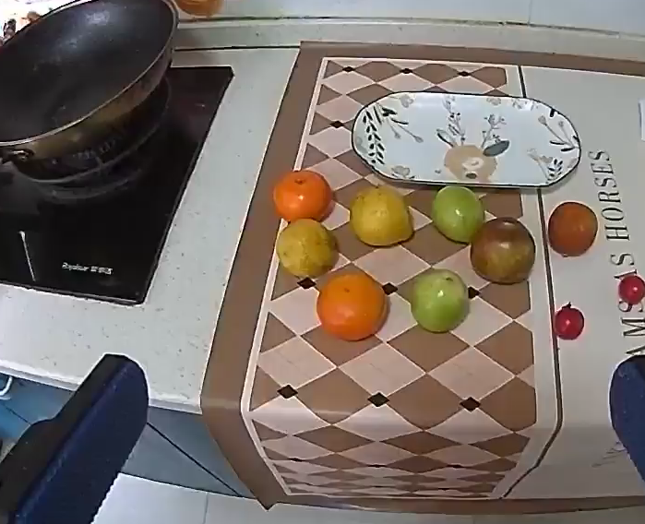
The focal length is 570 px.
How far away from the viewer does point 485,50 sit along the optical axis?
2.536ft

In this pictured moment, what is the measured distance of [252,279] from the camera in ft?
1.882

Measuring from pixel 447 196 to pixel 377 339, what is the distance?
0.166 m

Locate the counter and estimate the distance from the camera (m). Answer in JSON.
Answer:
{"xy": [225, 232], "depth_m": 0.615}

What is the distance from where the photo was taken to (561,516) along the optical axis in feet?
3.686

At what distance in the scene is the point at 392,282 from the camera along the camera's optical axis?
0.559m

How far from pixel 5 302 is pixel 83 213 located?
14.6 cm

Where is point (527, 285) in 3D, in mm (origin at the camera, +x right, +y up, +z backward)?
(203, -27, -539)

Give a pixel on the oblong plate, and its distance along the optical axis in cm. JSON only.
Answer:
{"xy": [548, 130], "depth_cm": 65.2}

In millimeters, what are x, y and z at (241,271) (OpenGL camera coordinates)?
(-84, -11, -582)

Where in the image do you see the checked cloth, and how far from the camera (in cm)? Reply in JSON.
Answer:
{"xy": [419, 398], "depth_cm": 48.5}

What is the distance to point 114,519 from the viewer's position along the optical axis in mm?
1209

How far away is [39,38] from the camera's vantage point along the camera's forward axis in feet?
2.231

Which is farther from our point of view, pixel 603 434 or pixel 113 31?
pixel 113 31

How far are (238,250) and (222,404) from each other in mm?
174

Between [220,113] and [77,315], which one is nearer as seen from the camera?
[77,315]

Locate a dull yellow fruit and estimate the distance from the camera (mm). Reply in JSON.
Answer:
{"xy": [305, 247], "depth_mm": 547}

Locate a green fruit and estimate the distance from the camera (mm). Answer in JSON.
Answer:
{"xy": [458, 213], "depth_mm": 557}

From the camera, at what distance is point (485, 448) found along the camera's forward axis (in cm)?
48.4

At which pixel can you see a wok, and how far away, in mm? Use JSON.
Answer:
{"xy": [68, 84], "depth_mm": 701}

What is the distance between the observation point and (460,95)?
67.7 centimetres

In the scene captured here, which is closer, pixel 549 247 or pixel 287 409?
pixel 287 409

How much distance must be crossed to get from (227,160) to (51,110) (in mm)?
264
